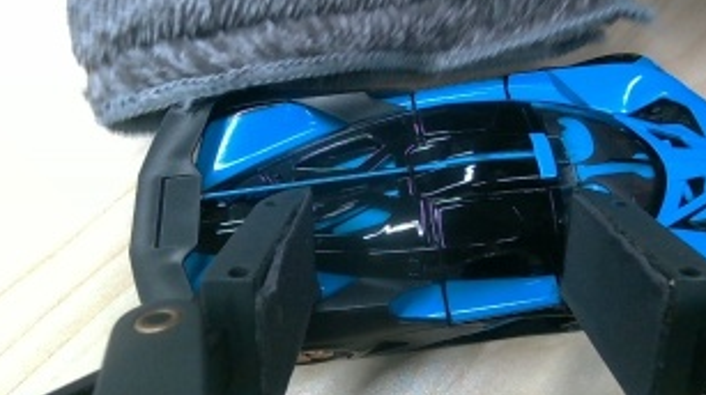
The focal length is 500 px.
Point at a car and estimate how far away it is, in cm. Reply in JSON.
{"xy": [442, 166], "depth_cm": 9.7}
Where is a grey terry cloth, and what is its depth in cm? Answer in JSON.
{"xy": [221, 5], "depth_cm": 12.5}
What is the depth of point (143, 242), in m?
0.092
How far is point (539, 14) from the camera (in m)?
0.143
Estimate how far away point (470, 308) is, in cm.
9.3
